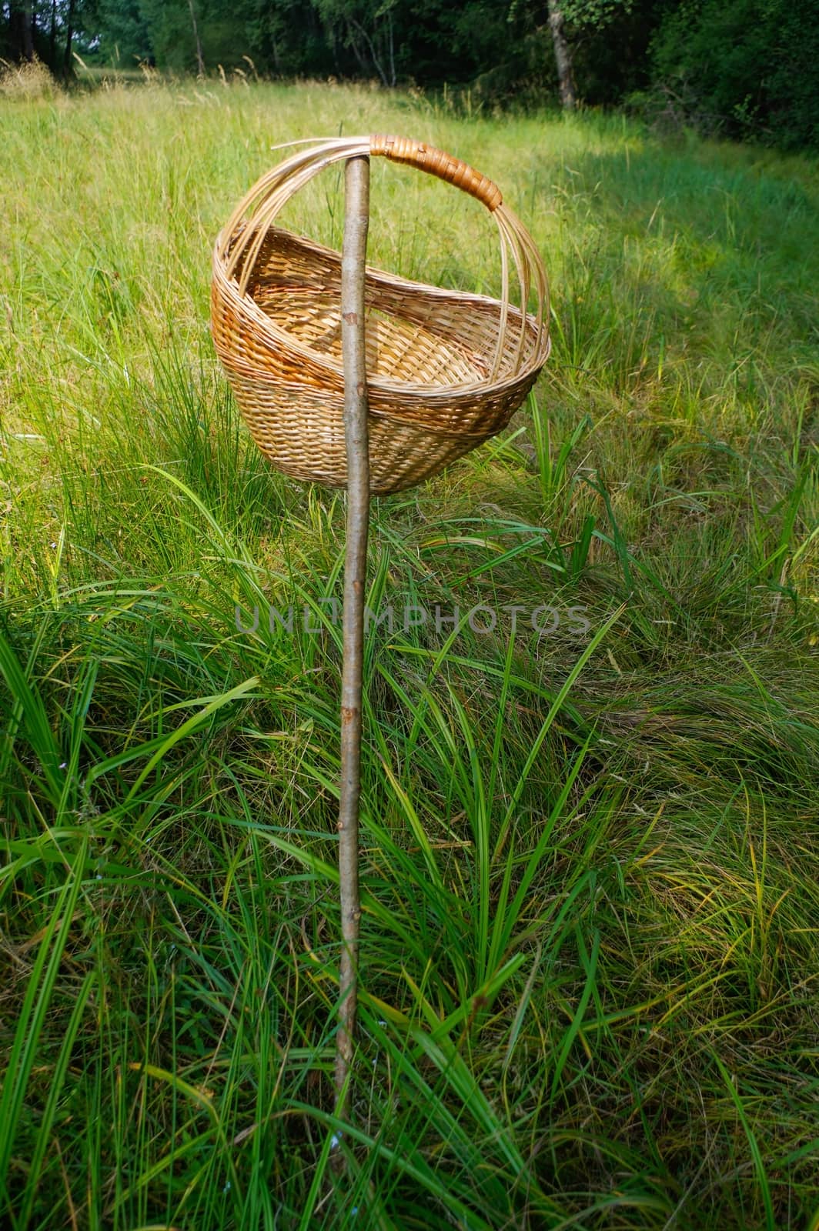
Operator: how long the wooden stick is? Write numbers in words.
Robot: one thousand sixty-seven millimetres
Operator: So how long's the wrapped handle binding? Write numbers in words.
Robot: one hundred fifty-five millimetres
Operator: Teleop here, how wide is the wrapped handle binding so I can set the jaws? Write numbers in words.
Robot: twenty-five millimetres
